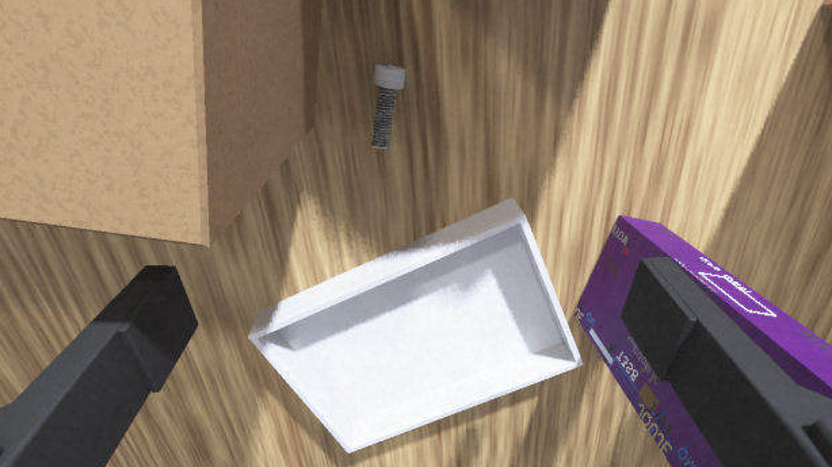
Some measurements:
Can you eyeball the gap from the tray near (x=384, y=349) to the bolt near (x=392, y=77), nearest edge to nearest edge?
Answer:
About 37 millimeters.
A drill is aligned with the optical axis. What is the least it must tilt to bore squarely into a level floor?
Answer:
About 26°.
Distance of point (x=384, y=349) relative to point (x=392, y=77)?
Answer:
About 110 millimeters.
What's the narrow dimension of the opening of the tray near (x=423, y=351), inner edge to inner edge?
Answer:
About 70 millimeters.
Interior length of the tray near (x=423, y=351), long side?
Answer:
About 105 millimeters.
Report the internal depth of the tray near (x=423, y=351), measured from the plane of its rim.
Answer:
About 14 millimeters.
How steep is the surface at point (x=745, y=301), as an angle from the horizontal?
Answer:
About 90°.
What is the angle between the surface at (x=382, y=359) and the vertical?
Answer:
About 90°.
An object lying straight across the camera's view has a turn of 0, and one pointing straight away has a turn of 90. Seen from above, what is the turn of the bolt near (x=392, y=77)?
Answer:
About 80°.
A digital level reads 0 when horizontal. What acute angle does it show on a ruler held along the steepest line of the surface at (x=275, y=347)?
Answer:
About 89°.
